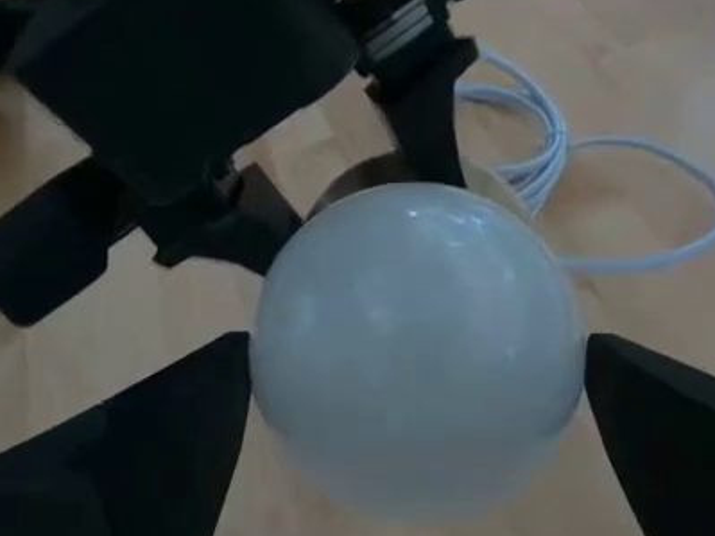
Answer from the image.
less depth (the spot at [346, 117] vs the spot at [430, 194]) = The spot at [430, 194].
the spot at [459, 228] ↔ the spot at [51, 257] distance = 4.4in.
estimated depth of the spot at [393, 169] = 7.2in.
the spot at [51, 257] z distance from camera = 6.0in.
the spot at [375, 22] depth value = 6.0in.
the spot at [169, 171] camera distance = 3.9in.
